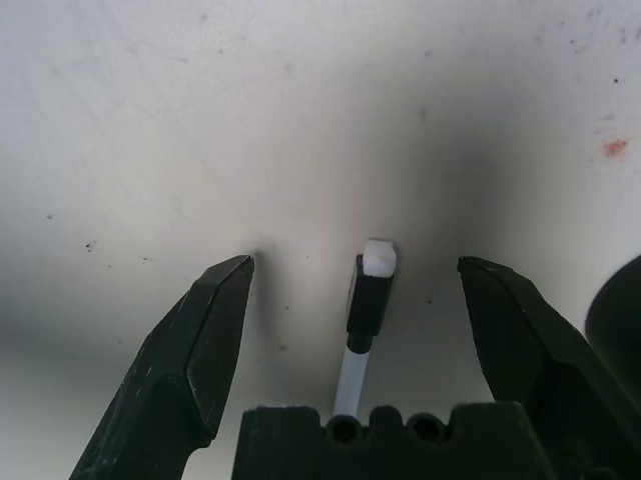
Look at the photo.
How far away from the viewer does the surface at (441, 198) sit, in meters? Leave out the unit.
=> 0.112
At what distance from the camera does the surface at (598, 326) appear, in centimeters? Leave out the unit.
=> 12.5
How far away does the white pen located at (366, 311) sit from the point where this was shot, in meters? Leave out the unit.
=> 0.122
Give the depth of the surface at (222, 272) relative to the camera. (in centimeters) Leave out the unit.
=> 10.5
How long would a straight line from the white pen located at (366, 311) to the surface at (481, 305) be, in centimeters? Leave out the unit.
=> 3.4
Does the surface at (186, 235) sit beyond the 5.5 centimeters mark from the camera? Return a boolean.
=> true
